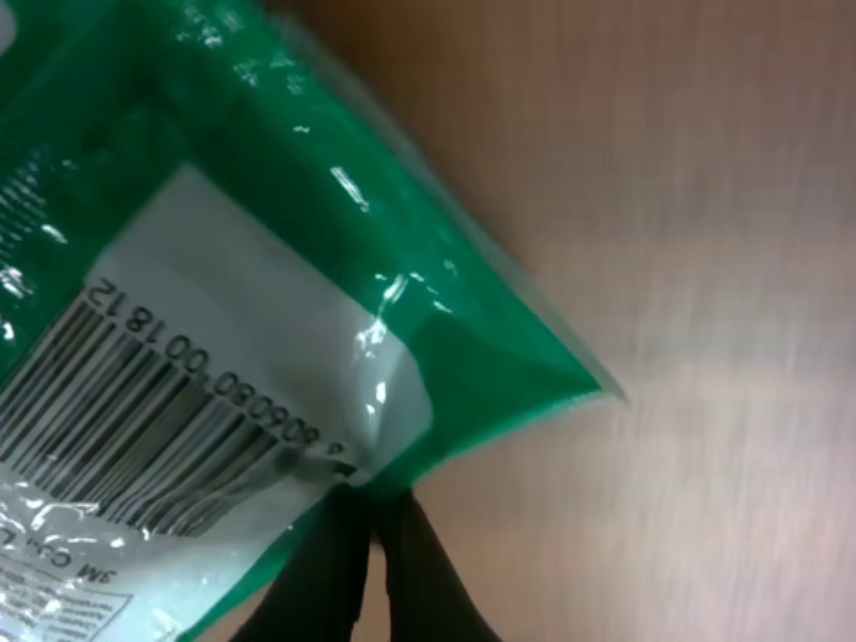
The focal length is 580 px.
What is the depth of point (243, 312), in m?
0.080
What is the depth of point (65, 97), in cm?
7.1
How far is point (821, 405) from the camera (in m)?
0.084
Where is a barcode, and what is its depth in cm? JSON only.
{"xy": [111, 427], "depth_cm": 8.4}
